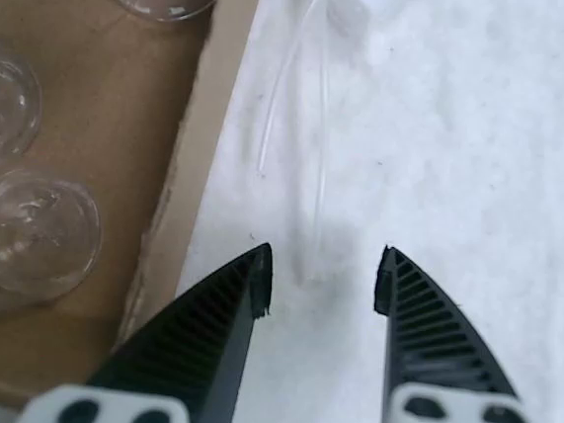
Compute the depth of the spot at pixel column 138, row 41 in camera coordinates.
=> 14.8 cm
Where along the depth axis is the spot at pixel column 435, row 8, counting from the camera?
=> 14.6 cm
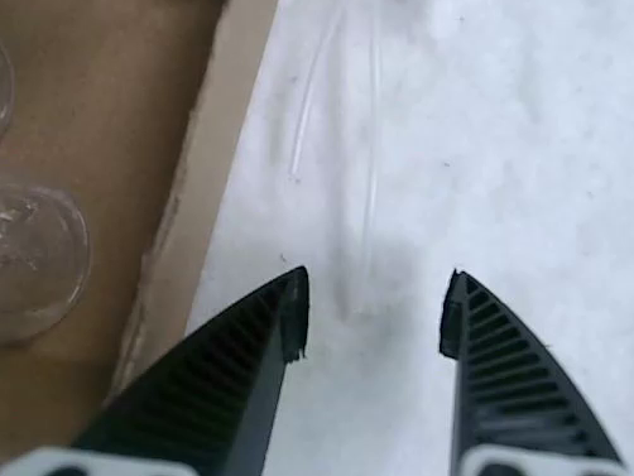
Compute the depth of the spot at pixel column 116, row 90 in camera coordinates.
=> 14.7 cm
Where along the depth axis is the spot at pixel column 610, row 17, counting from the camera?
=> 14.2 cm
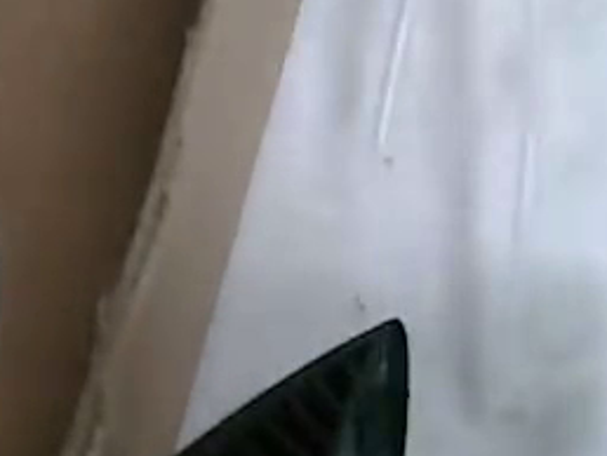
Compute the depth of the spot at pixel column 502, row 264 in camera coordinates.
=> 14.1 cm
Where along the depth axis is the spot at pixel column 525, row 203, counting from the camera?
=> 14.1 cm
